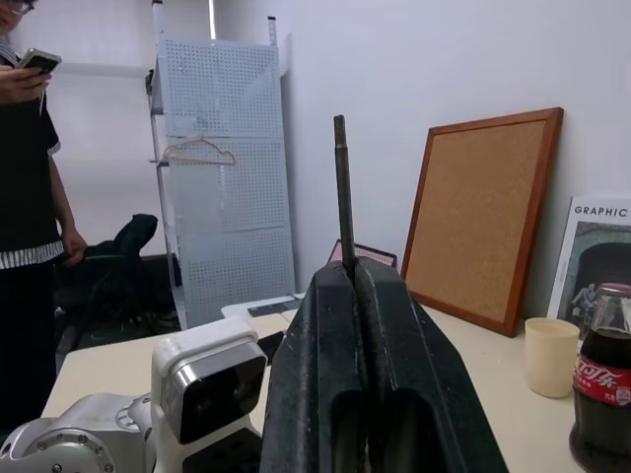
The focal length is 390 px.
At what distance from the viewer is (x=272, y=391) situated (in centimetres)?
6.2

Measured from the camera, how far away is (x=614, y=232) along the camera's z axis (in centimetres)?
56.6

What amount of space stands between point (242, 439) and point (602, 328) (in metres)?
0.35

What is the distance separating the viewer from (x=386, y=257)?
1.12 m

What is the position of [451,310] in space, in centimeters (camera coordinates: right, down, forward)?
(27.8, 14.6, 77.0)

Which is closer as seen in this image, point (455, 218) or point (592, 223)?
point (592, 223)

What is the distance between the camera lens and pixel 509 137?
736mm

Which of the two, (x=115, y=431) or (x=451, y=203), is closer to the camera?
(x=115, y=431)

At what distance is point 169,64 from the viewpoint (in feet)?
4.95

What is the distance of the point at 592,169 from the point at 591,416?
1.419 ft

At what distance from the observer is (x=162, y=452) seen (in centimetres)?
19.3

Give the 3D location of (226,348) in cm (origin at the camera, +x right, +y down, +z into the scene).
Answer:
(-4.0, 5.3, 18.4)

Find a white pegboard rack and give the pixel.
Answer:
[222, 177]

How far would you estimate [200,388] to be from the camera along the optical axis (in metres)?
0.17

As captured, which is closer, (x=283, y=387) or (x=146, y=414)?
(x=283, y=387)

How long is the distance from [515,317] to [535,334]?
0.17 m

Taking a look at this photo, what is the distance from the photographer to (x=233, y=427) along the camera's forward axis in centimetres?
20.1

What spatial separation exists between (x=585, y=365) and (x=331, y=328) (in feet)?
1.35
